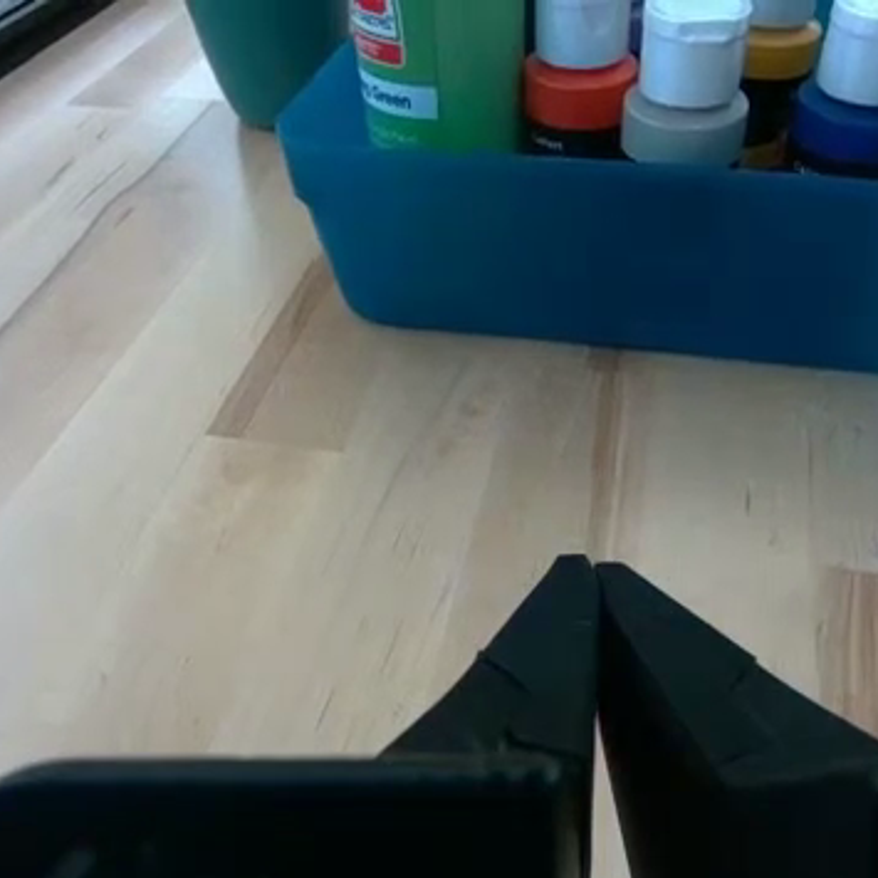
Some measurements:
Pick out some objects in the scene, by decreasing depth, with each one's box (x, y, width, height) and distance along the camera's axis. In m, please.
paint bottle: [524, 54, 114, 104]; 0.229 m
paint bottle: [742, 0, 82, 168]; 0.223 m
paint bottle: [351, 0, 176, 153]; 0.214 m
paint bottle: [621, 87, 128, 81]; 0.212 m

